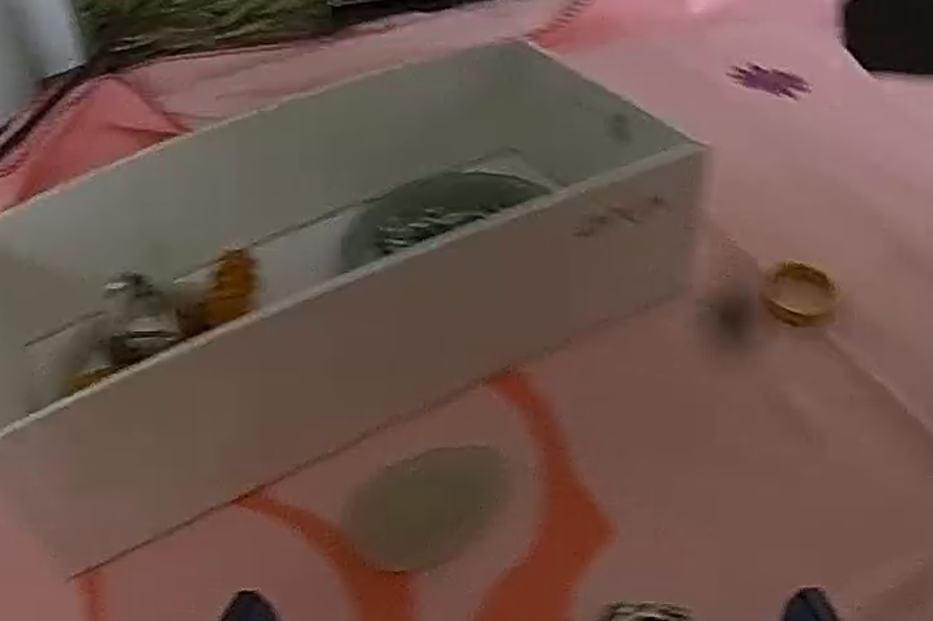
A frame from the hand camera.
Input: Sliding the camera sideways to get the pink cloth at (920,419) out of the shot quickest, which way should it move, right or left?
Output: left
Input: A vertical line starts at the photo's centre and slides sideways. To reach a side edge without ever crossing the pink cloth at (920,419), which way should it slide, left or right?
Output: left
